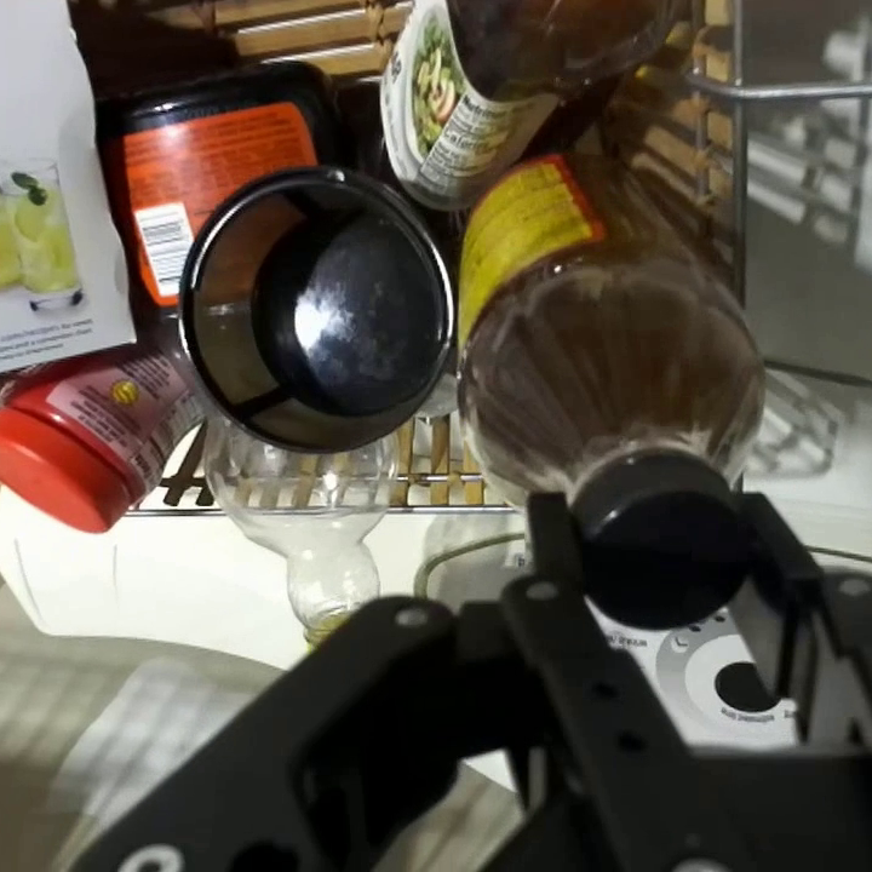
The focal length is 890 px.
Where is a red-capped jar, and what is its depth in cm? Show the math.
Pixel: (90, 422)
Edges: (32, 504), (147, 348)
Apparent size = sqrt((147 - 32)^2 + (504 - 348)^2) = 194 px
True size: about 7.9 cm
Distance = focal length * true size / apparent size = 890 * 7.9 / 194 = 36.2 cm
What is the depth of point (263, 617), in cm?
52.1
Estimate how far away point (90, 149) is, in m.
0.301
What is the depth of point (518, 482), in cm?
19.1
